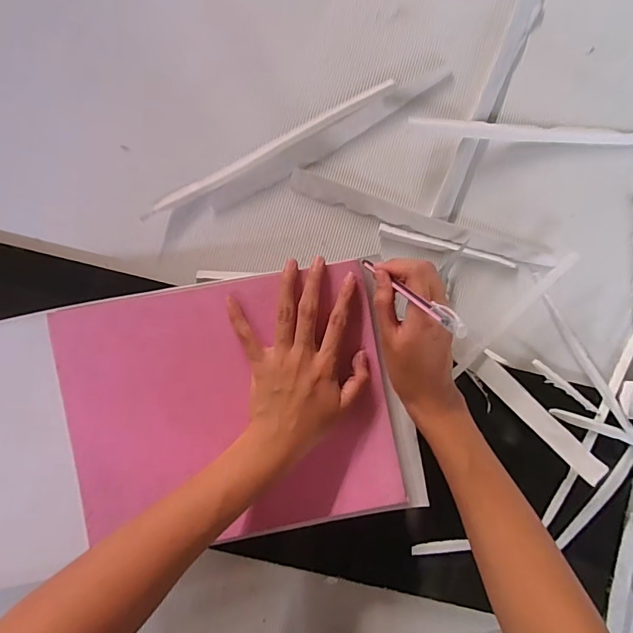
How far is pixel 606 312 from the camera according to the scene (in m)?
0.416

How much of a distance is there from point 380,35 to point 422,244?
0.701ft

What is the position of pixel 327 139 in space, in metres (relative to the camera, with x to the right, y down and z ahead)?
(0.011, -0.173, 0.416)

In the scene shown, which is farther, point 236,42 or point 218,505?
point 236,42

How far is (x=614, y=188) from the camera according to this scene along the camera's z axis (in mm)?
413

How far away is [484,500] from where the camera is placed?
0.314 metres

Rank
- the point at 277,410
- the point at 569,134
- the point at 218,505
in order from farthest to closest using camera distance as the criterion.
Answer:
the point at 569,134 → the point at 277,410 → the point at 218,505

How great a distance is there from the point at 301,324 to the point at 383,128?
215 mm

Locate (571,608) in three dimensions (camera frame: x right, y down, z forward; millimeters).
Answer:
(163, 187, 277)

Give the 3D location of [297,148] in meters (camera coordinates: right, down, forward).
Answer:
(-0.018, -0.162, 0.413)

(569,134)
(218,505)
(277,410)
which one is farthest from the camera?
(569,134)

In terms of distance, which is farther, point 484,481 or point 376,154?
point 376,154

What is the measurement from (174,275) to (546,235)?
0.370 metres

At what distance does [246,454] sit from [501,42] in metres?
0.448

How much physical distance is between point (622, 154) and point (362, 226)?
0.261m

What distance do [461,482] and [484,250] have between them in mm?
217

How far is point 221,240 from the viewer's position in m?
0.430

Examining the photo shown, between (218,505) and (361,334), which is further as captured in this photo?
(361,334)

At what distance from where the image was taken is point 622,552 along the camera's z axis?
1.310 feet

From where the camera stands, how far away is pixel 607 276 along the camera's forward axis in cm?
41.3

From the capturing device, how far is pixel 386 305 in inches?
13.04

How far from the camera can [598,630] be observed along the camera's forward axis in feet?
0.901

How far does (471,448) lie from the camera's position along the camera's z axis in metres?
0.325
